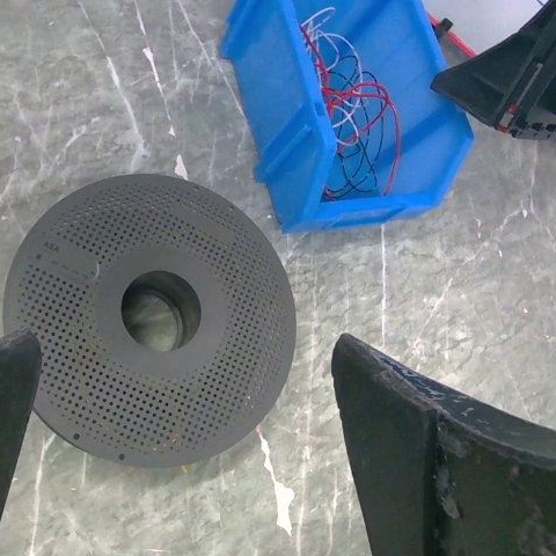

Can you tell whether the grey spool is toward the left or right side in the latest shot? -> left
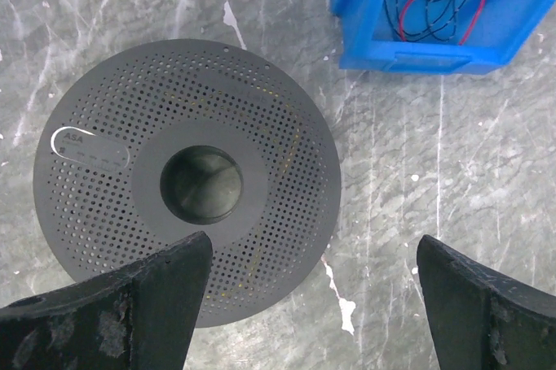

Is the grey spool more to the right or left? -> left
